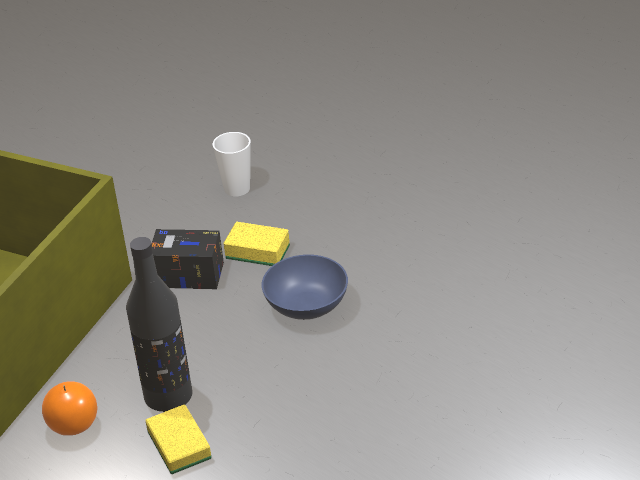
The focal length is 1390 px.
### Compute the depth difference, pixel <509, 24> minus the cup seen at <233, 162>. I need it in m. Return JSON.
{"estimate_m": 0.48}

### Can you tell how far the sponge seen at <256, 243> is from the camera? I need it in m. Return JSON.
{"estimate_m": 2.39}

### Does the bowl seen at <305, 286> sit beyond the 1 meter mark from the camera? Return JSON.
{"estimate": true}

### What's the distance to the box seen at <188, 258> from the camera position? I need it in m. Return JSON.
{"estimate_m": 2.32}

